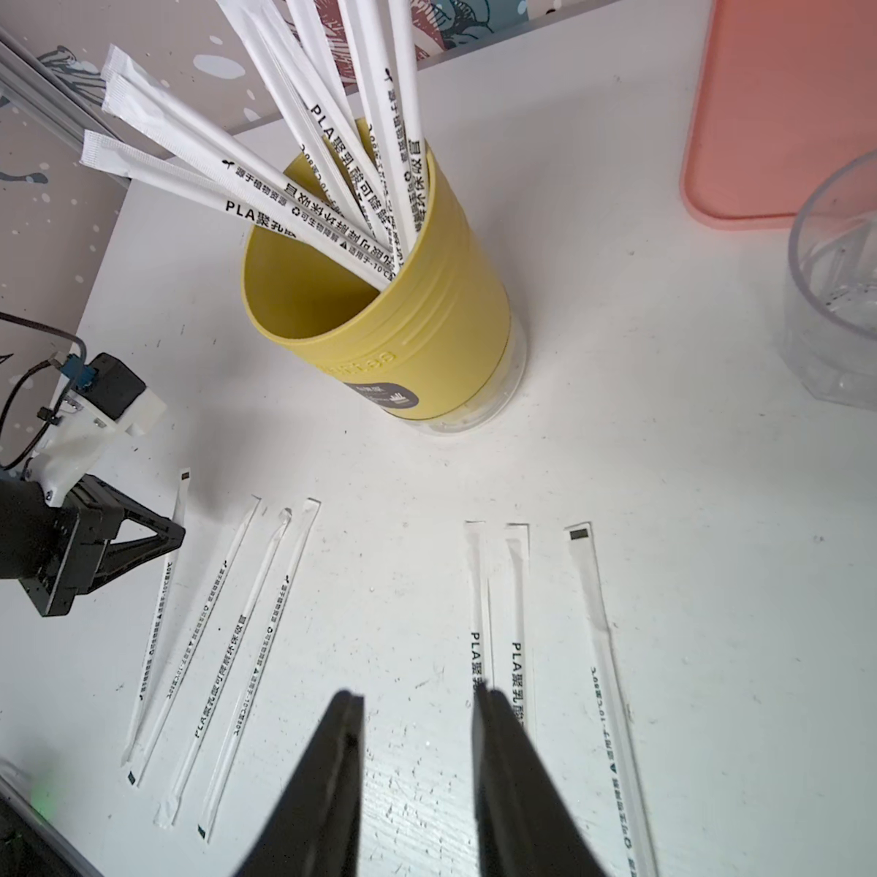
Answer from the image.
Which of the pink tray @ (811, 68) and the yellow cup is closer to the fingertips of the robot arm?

The yellow cup.

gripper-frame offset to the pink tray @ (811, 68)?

Right 243 mm / up 141 mm / forward 303 mm.

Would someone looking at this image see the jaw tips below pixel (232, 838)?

No.

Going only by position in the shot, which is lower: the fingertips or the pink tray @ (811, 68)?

The fingertips.

